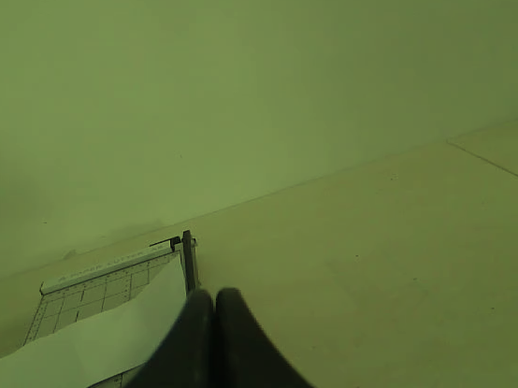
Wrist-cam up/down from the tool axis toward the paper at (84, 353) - Down
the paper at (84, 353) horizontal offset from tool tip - Left by 116 millimeters
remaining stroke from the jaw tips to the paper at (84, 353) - 253 millimeters
